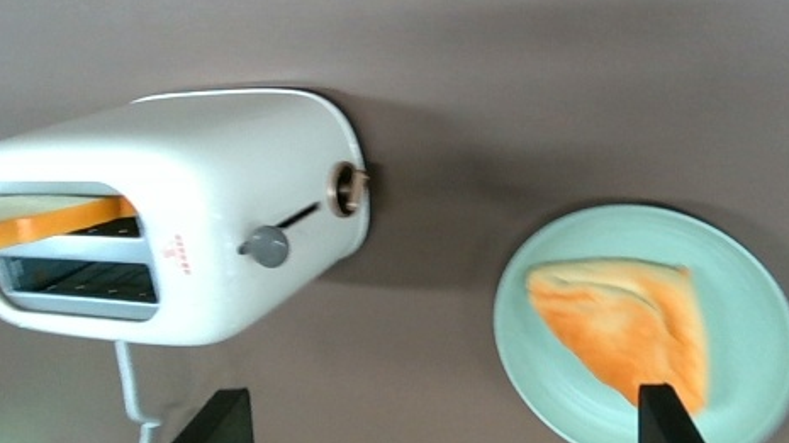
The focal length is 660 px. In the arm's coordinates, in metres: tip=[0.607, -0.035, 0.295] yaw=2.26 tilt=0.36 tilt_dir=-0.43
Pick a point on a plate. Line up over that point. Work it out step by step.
Plate: at (754, 345)
Spot straight below the gripper: (624, 115)
Offset right in the picture ≈ 0.092 m
Offset up in the picture ≈ -0.147 m
Picture right, in the arm's axes = (cos(yaw), sin(yaw)) = (cos(2.26), sin(2.26)) = (-0.636, 0.772)
Picture up, in the arm's axes = (-sin(yaw), cos(yaw)) = (-0.772, -0.636)
Move = offset right · picture right + offset up · picture up = 0.092 · (-0.636, 0.772) + (-0.147) · (-0.772, -0.636) = (0.055, 0.165) m
New position = tip + move = (0.607, -0.035) + (0.055, 0.165) = (0.662, 0.130) m
Length of the move = √(0.055² + 0.165²) = 0.174 m
Lined up before moving (within 0.02 m)? 0.174 ≥ 0.02, so no
